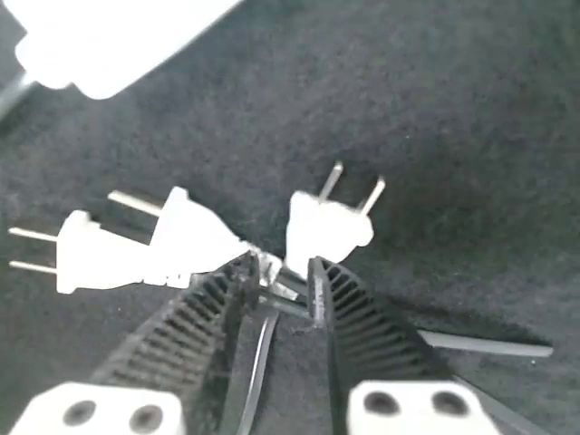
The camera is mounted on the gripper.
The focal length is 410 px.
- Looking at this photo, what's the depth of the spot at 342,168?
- About 11 cm from the camera.
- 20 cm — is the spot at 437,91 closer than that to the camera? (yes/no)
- Yes
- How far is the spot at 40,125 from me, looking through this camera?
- I'd say 10 cm.
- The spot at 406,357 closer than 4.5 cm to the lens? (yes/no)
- No
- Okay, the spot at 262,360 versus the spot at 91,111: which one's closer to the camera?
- It's the spot at 91,111.
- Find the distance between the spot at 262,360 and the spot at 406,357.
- I get 7 cm.
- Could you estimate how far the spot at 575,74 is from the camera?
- About 9 cm from the camera.
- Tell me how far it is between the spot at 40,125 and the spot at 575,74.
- Looks like 13 cm.
